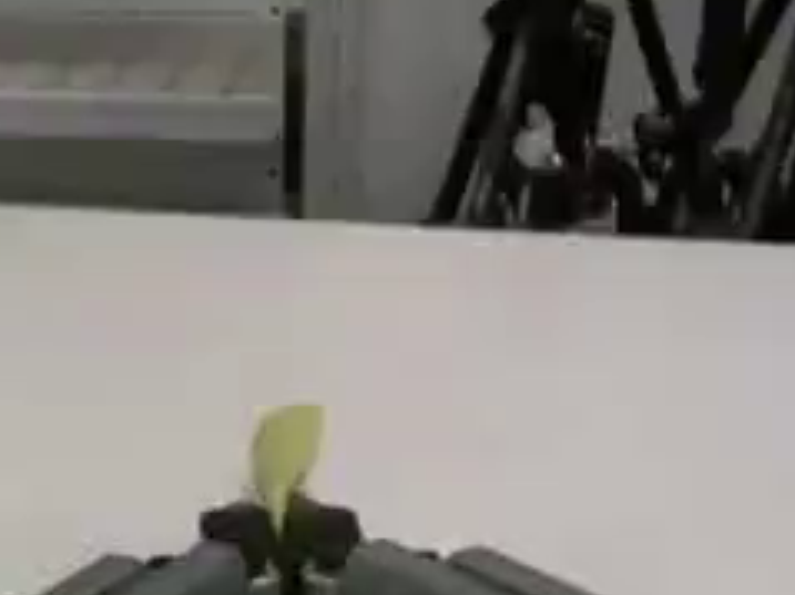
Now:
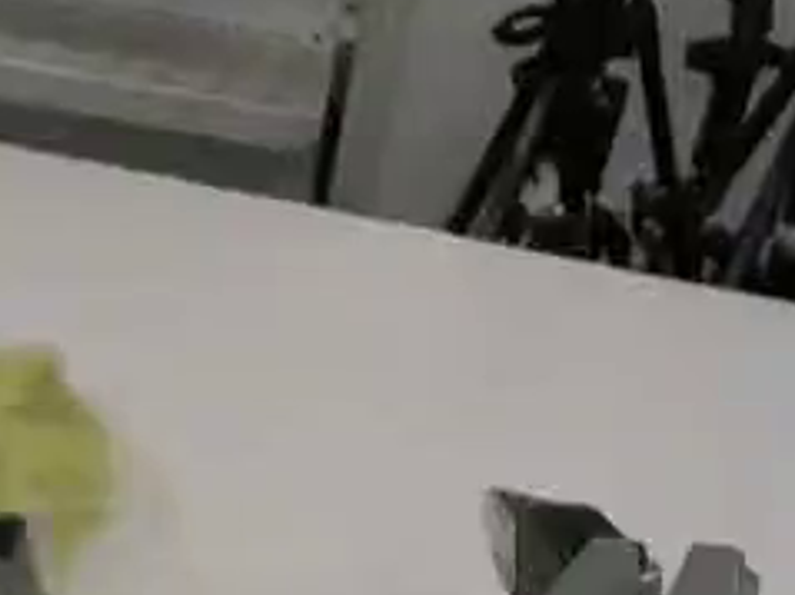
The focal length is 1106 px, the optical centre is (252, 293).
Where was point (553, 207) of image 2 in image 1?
[551, 157]
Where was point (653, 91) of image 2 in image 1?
[642, 14]
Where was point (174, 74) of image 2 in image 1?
[124, 77]
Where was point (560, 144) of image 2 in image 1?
[547, 92]
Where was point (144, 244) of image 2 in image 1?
[70, 304]
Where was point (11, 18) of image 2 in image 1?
out of view
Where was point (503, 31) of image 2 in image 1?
out of view
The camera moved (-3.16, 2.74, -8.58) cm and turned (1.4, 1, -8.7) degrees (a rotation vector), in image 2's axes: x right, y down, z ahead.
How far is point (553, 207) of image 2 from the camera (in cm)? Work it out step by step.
In image 1: (551, 157)
Lens distortion: small
Without the rotation = (551, 157) rotated by (-1.4, -1, 8.7) degrees = (545, 230)
Shift in y = 230 - 207 = 23 px
Pixels from centre = 230 - 293 = -63 px
Depth = (focal length * move down - pixels from centre * move ahead) / shift = (1106 * 2.74 - (-63) * (-8.58)) / 23 = (3030.44 - 540.54) / 23 = 2489.9 / 23 = 108.3 cm
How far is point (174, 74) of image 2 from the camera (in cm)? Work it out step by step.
In image 1: (124, 77)
Lens distortion: small
Without the rotation = (124, 77) rotated by (-1.4, -1, 8.7) degrees = (137, 86)
Shift in x = 137 - 174 = -37 px
Pixels from centre = 137 - 252 = -115 px
Depth = (focal length * move right - pixels from centre * move ahead) / shift = (1106 * (-3.16) - (-115) * (-8.58)) / (-37) = (-3494.96 - 986.7) / (-37) = -4481.66 / (-37) = 121.1 cm
